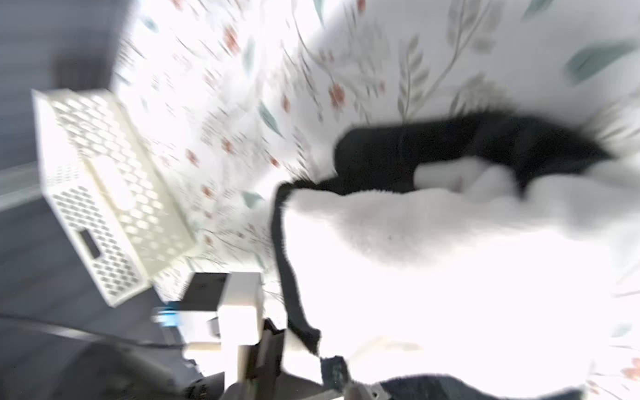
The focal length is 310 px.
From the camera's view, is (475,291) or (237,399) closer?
(237,399)

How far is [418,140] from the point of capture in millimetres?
191

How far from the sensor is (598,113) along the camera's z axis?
0.146 metres

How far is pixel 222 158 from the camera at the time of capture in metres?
0.331

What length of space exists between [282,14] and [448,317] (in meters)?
0.210

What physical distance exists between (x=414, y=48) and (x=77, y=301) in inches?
27.65

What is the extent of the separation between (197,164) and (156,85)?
0.095 meters

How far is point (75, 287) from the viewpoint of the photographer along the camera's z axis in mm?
570

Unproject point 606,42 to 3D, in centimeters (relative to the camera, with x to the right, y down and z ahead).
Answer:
(11.7, -5.9, 13.8)

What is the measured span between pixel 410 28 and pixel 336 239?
11.9 centimetres

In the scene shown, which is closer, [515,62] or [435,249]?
[435,249]

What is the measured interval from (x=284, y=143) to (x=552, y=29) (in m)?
0.181

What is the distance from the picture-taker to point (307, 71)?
0.231m

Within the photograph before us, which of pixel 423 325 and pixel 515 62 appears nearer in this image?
pixel 423 325

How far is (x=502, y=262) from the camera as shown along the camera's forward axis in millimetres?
114

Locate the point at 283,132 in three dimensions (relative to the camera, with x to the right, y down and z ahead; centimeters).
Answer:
(-3.2, -5.2, 26.5)

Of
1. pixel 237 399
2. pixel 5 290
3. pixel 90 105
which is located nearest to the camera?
pixel 237 399

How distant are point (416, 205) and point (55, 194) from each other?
2.291ft

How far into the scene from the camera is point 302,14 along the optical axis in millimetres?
218

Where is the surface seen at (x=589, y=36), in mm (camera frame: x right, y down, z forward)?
(112, -62, 141)

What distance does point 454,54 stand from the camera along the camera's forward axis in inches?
6.78

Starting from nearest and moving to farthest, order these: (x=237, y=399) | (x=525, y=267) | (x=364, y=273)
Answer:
1. (x=237, y=399)
2. (x=525, y=267)
3. (x=364, y=273)

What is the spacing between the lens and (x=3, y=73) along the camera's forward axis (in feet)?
1.143
